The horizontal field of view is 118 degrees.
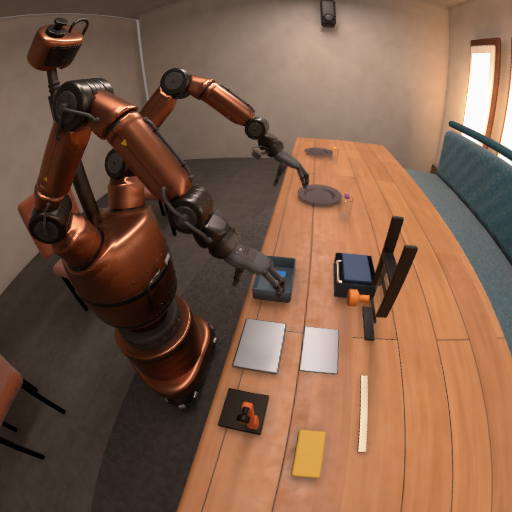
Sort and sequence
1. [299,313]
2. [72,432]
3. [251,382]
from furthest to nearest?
[72,432], [299,313], [251,382]

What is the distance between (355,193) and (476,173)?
147.5 cm

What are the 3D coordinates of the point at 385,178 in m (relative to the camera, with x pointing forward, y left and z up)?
(1.497, -0.889, 0.532)

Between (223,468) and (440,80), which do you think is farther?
(440,80)

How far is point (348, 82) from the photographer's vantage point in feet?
10.115

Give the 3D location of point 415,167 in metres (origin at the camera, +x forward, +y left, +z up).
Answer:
(3.657, -2.871, 1.593)

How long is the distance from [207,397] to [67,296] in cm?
167.2

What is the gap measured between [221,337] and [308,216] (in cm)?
93.3

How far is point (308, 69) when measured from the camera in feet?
10.162

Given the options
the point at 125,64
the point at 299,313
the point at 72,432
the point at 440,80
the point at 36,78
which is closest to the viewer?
the point at 299,313

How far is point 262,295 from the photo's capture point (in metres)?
0.752

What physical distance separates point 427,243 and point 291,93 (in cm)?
358.8

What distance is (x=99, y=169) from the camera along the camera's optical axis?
3413mm

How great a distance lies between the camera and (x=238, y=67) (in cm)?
327.5

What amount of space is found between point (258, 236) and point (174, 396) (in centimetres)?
164.2

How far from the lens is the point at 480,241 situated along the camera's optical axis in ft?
4.392

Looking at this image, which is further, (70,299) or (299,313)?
(70,299)

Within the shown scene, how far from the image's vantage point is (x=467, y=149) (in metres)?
1.619

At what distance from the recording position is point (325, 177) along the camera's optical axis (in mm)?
1503

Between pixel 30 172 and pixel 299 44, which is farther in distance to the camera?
pixel 299 44

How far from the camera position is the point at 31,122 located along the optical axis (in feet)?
6.343

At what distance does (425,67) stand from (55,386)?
5830 mm

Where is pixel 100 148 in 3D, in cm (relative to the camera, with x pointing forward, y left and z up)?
(332.5, 259.1, 179.1)
